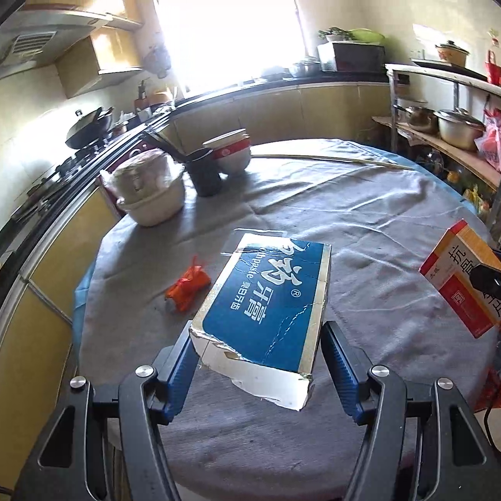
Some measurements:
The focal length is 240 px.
Operator: Any idea how wide the blue toothpaste box is?
Robot: 53 millimetres
Operator: How far is the blue toothpaste box from where the picture was taken?
Robot: 94 millimetres
